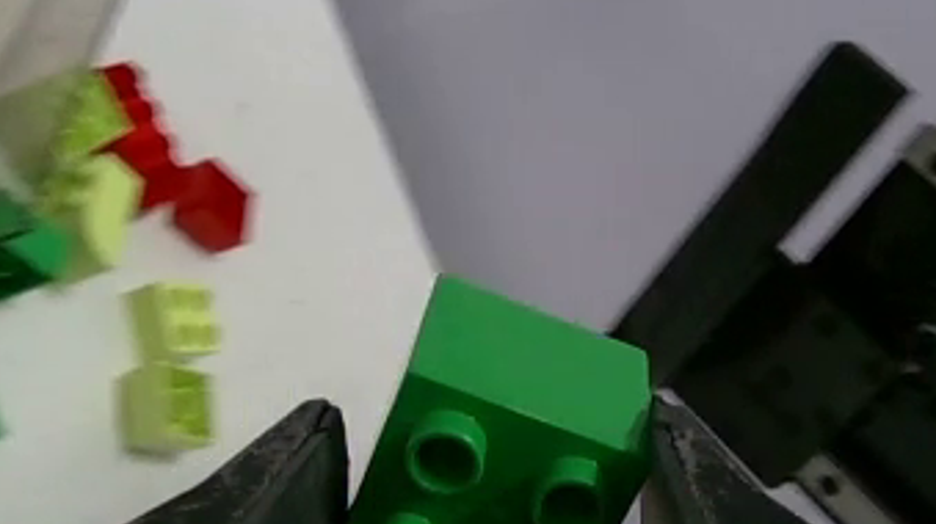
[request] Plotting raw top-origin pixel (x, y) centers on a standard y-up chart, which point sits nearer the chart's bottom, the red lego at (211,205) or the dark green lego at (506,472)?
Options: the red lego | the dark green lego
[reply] the red lego
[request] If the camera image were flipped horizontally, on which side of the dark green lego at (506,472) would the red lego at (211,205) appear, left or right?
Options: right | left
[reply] right
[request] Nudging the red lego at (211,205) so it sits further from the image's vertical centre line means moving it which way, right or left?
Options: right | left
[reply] left
